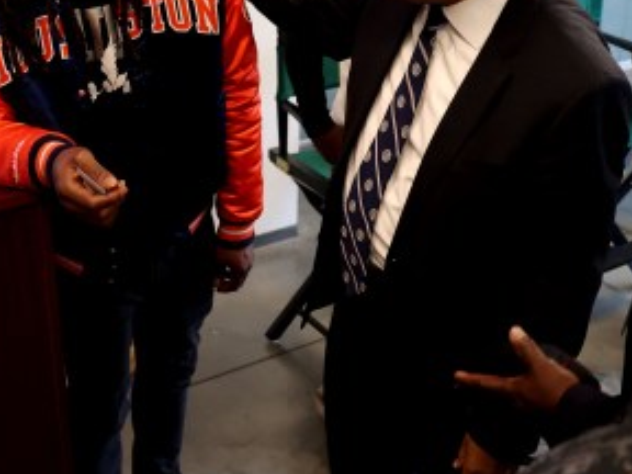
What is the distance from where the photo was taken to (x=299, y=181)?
2.89 meters

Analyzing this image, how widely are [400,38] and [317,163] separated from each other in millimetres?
1349

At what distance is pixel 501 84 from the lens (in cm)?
147

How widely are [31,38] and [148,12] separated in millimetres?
205

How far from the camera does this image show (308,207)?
4.06m

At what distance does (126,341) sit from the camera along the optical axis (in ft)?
6.42

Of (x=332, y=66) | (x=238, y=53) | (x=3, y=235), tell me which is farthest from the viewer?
(x=332, y=66)

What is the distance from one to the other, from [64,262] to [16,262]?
0.29 m

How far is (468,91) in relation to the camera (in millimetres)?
1496

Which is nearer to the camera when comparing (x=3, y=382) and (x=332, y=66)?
(x=3, y=382)

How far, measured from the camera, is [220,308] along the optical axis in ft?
11.0

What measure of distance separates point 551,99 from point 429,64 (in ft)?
0.72

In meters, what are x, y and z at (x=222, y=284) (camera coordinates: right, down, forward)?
(-0.20, 0.10, 2.09)

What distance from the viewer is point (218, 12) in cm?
176

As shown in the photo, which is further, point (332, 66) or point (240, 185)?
point (332, 66)

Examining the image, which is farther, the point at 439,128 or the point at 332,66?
the point at 332,66

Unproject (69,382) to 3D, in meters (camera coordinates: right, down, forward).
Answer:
(-0.49, 0.29, 1.95)

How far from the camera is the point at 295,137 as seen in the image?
147 inches

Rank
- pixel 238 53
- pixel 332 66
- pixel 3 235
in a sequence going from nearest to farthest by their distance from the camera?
pixel 3 235 < pixel 238 53 < pixel 332 66

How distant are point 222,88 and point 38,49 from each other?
1.19 feet

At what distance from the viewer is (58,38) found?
1.64 m

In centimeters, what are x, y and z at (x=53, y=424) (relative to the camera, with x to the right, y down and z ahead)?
(-44, 31, 166)

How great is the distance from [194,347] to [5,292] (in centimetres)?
71
